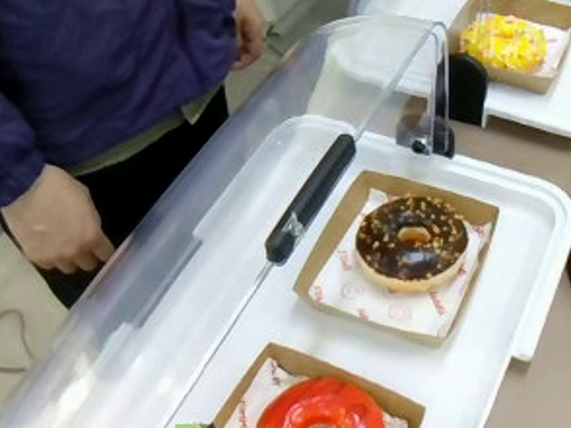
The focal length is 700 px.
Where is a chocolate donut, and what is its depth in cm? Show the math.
Pixel: (412, 240)
Opposite edges: (356, 243), (467, 243)
Size in the image = 467 - 356 = 111 px
Real size ≈ 9.1 cm
Distance from the camera = focal length * real size / size in the image = 700 * 9.1 / 111 = 57.4 cm
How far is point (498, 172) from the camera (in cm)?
63.5
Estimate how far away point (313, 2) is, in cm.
249.9
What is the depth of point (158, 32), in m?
0.665
